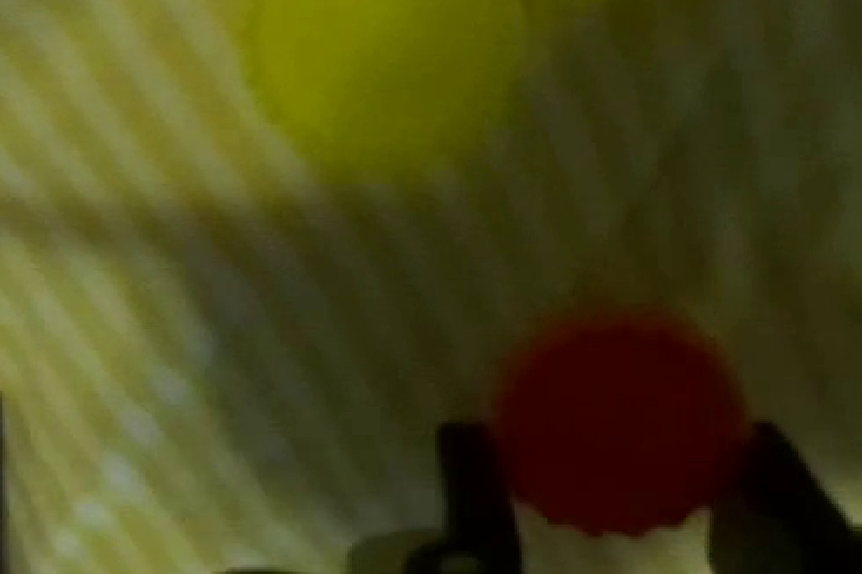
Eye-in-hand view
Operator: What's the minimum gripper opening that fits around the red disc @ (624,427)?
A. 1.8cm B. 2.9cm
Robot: B
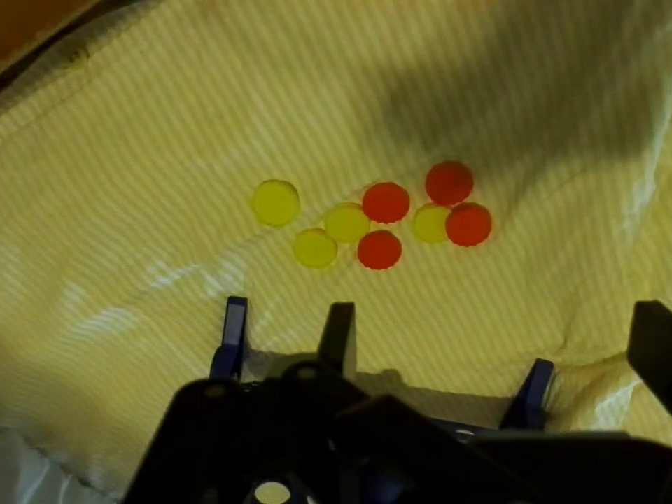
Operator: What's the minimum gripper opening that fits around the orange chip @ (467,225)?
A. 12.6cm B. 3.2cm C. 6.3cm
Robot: B
